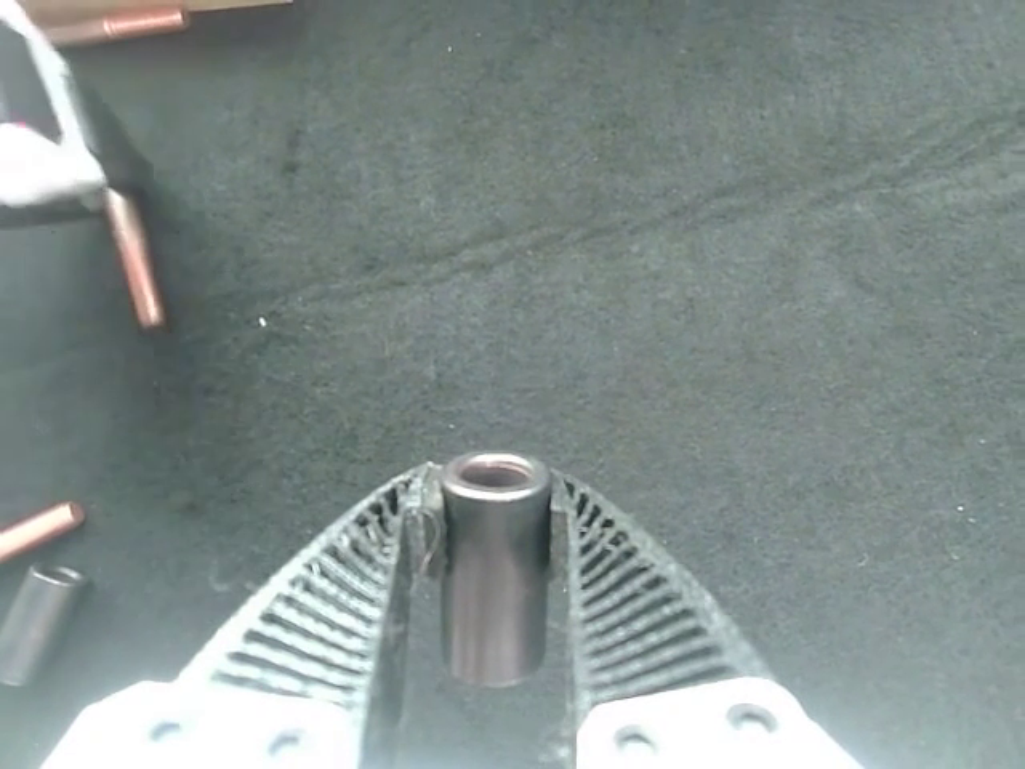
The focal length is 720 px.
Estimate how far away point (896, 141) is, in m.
0.227
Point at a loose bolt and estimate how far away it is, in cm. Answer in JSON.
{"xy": [36, 531], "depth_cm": 23.3}
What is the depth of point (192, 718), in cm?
7.6
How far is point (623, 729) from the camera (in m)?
0.076
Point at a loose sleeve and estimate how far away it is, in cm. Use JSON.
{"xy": [36, 622], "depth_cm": 22.0}
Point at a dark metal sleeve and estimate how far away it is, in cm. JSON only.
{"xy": [494, 561], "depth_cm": 12.3}
